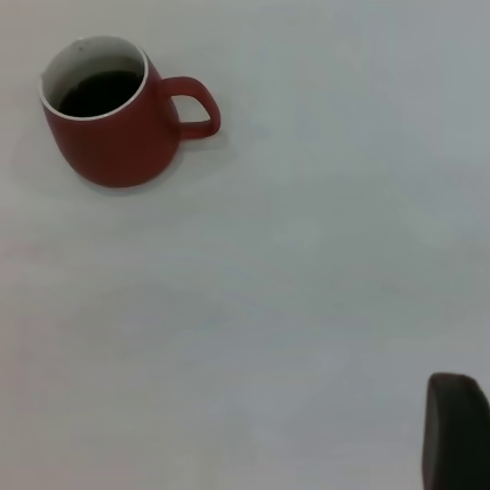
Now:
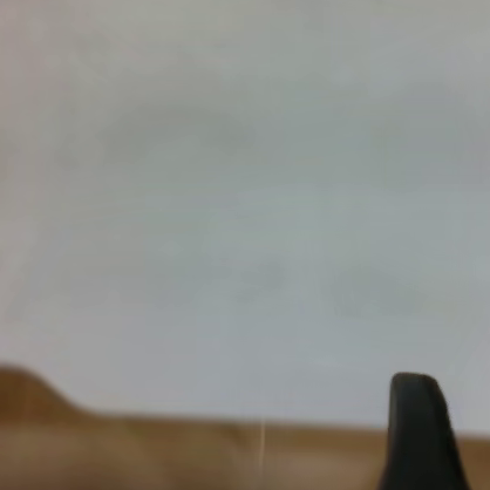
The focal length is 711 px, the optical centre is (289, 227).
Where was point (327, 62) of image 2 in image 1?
[246, 208]
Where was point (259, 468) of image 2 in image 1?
out of view
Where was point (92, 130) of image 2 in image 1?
[33, 305]
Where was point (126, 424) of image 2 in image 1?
out of view
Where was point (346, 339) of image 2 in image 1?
[304, 463]
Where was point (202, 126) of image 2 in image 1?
[138, 283]
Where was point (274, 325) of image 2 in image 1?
[232, 462]
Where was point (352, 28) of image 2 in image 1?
[263, 176]
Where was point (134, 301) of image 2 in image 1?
[90, 464]
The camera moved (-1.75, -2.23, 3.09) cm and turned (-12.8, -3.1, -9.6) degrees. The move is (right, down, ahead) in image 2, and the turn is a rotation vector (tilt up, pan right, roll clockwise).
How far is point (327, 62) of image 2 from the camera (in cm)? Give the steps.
Same point in image 1: (246, 208)
Lens distortion: small
Corrected for the turn = (246, 208) rotated by (12.8, 3.1, 9.6) degrees = (301, 42)
Shift in x = 301 - 327 = -26 px
Pixels from centre = 301 - 289 = 12 px
Depth = (focal length * move right - pixels from centre * move ahead) / shift = (711 * (-1.75) - 12 * 3.09) / (-26) = (-1244.25 - 37.08) / (-26) = -1281.33 / (-26) = 49.3 cm
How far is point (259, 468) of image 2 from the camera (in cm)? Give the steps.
Same point in image 1: out of view, so can't triangulate
Depth by eye ~ 42.5 cm
